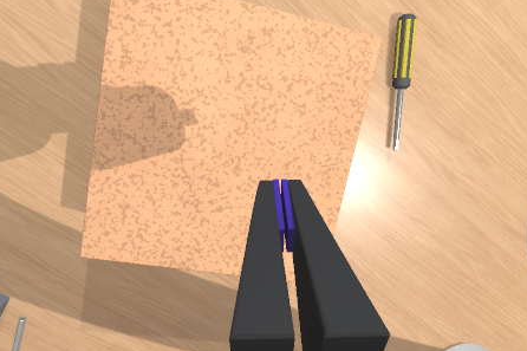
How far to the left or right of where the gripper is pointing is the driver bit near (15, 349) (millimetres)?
left by 233 mm
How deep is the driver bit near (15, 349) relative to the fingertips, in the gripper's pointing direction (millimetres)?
62 mm
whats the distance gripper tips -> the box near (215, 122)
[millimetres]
112 mm
